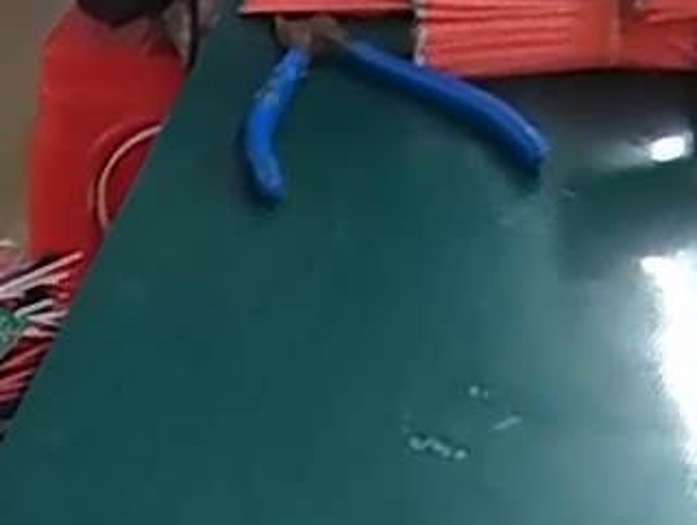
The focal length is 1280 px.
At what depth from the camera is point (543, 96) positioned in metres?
0.444

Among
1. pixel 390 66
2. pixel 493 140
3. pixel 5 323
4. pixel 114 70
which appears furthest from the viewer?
pixel 114 70

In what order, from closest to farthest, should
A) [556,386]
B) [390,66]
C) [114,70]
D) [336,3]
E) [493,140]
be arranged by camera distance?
[556,386], [493,140], [390,66], [336,3], [114,70]

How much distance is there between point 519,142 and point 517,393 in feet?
0.435

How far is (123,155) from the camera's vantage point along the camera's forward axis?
732mm

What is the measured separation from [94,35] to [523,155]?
0.979 metres

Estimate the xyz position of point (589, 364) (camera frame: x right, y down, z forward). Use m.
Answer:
(0.061, 0.026, 0.328)

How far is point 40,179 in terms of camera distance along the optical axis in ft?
4.368

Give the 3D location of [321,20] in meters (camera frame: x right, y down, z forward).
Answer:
(-0.011, -0.098, 0.518)

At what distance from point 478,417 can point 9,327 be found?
360 millimetres

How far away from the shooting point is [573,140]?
43.2 centimetres

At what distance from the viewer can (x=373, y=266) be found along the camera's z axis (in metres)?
0.376

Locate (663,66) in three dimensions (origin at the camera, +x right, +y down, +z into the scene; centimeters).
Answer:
(11.7, -7.3, 48.1)

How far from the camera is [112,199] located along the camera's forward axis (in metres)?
0.767

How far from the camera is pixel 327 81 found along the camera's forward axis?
0.494m

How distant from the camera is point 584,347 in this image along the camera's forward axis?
0.335 metres

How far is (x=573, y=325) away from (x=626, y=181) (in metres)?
0.094

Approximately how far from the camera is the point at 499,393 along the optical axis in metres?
0.316

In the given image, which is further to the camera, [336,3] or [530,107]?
[336,3]

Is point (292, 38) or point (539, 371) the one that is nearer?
point (539, 371)

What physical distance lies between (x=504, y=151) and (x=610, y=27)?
0.244 feet

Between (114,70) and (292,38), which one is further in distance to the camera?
(114,70)

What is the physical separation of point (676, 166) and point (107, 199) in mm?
419
